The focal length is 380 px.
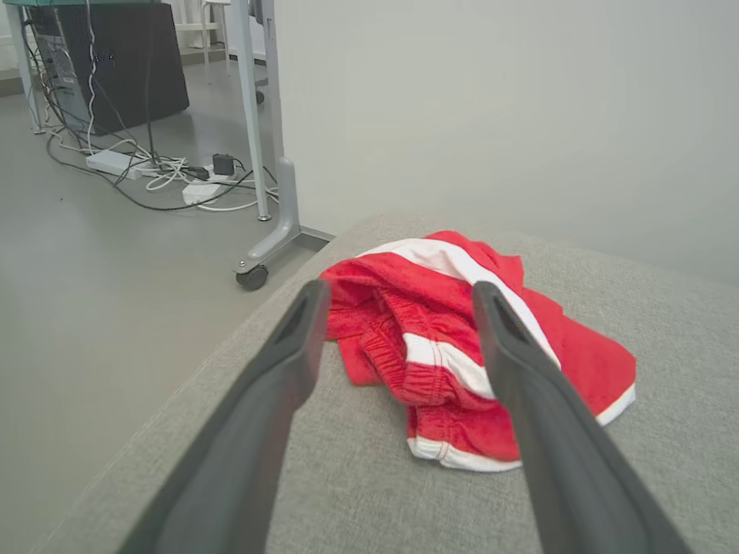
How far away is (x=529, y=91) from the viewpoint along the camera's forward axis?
56.7 centimetres

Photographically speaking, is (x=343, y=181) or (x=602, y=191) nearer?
(x=602, y=191)

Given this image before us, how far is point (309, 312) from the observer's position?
0.311 ft

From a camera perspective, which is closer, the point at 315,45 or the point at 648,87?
the point at 648,87

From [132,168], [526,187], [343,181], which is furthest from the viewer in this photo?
[132,168]

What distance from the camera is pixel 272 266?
3.267 feet

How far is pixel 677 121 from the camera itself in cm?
49.1

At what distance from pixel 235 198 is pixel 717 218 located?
1.26 m

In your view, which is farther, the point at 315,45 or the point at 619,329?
the point at 315,45

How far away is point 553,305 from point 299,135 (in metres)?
0.74

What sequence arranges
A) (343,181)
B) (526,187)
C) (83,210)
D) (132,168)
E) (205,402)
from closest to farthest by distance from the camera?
(205,402), (526,187), (343,181), (83,210), (132,168)

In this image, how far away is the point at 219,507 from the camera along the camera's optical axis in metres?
0.06

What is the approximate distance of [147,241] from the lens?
1.11 metres

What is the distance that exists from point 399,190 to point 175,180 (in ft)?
3.15

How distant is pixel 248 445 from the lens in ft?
0.22

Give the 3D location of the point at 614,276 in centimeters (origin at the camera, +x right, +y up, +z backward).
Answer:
(23.6, 0.0, -33.9)

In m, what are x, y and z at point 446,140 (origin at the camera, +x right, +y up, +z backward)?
(0.142, 0.252, -0.681)

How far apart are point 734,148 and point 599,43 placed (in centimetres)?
25.1

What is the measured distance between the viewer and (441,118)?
66.2cm

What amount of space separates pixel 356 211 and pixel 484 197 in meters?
0.31

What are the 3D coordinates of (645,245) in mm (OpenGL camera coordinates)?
(481, 55, -605)

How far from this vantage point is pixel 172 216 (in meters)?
1.20

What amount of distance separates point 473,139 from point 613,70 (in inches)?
9.23
